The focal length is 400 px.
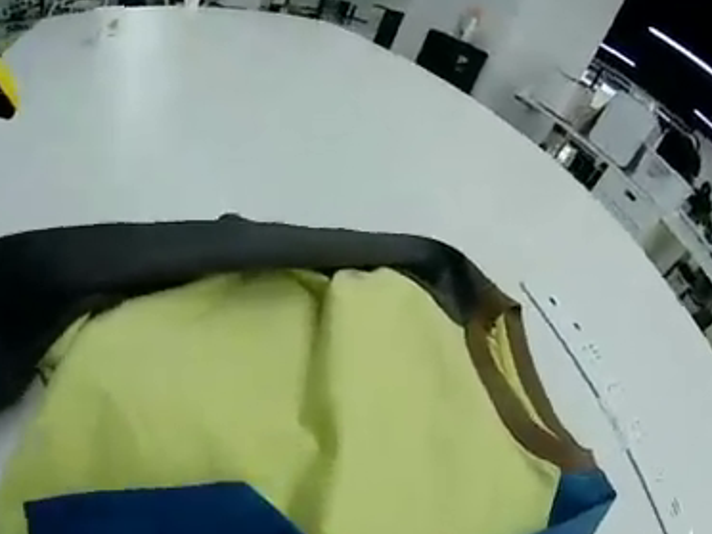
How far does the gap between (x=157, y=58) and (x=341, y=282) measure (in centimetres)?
57.3

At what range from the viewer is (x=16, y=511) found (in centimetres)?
8.4

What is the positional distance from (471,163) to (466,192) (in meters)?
0.123

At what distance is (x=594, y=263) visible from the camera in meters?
0.500

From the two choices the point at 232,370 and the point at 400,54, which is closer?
the point at 232,370

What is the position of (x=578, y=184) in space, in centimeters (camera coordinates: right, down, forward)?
(51.5, -21.8, 82.7)

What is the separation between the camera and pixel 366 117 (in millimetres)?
549

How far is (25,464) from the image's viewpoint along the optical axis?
9.5 cm

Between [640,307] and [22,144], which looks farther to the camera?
[640,307]

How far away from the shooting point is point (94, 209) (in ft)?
0.786

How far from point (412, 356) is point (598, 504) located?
15.7 centimetres

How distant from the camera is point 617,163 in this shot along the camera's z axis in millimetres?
1832

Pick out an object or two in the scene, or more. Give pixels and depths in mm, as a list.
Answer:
- thin white marked strip [613,433]: 263 mm
- yellow shirt [278,404]: 175 mm

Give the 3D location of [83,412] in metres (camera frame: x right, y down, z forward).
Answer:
(-0.105, 0.051, 0.122)

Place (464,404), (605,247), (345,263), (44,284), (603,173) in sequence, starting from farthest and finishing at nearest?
1. (603,173)
2. (605,247)
3. (345,263)
4. (464,404)
5. (44,284)

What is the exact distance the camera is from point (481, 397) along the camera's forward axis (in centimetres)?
22.4

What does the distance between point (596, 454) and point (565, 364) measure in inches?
3.17

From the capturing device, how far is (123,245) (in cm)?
17.6
